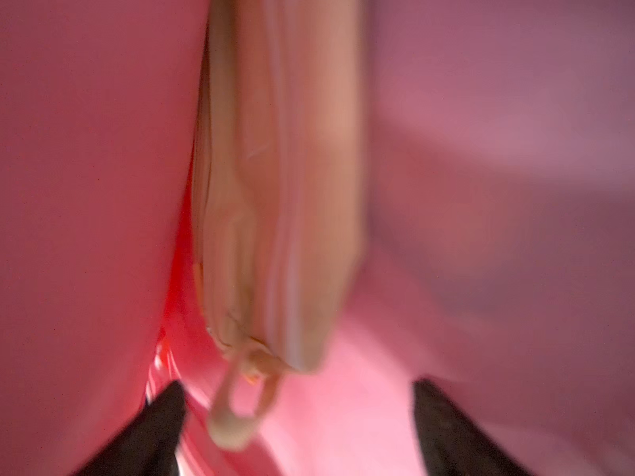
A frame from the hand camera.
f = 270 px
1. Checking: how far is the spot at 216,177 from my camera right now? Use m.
Close to 0.131 metres.
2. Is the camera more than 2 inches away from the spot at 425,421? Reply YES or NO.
YES
